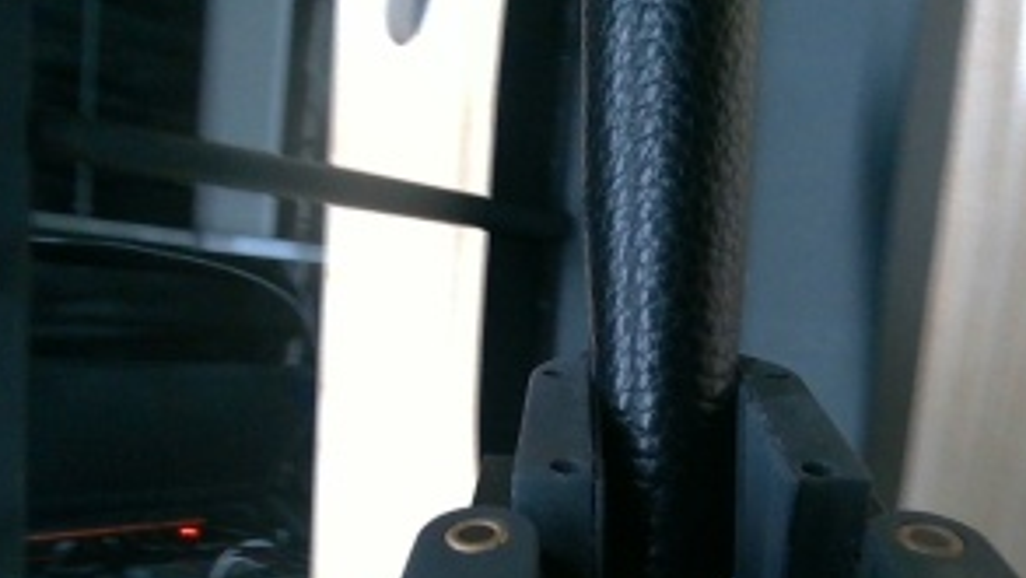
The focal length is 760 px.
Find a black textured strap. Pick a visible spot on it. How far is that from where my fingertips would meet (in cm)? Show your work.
Where the fingertips would meet: pixel (649, 425), depth ≈ 11.4 cm
Black textured strap: pixel (670, 1), depth ≈ 8.8 cm
Ahead = object depth - fingertip depth = 8.8 - 11.4 = -2.6 cm
Right of the fingertips ≈ 0.0 cm
Down from the fingertips ≈ -5.1 cm
Straight-line distance = √(ahead² + right² + down²) = √((-2.6)² + 0.0² + (-5.1)²) = 5.7 cm
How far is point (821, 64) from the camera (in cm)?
21.2
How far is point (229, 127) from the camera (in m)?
1.59
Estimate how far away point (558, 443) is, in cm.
8.4
